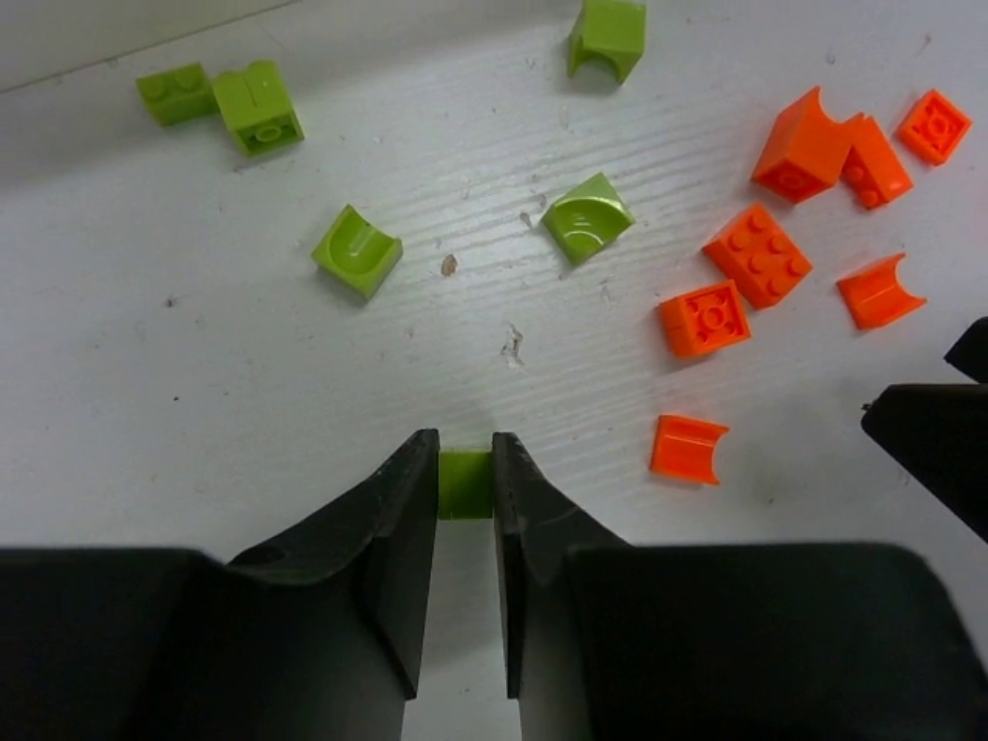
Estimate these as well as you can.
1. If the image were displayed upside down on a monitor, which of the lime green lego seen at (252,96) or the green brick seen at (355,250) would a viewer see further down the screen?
the lime green lego
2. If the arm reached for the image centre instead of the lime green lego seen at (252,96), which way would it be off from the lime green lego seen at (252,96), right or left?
right
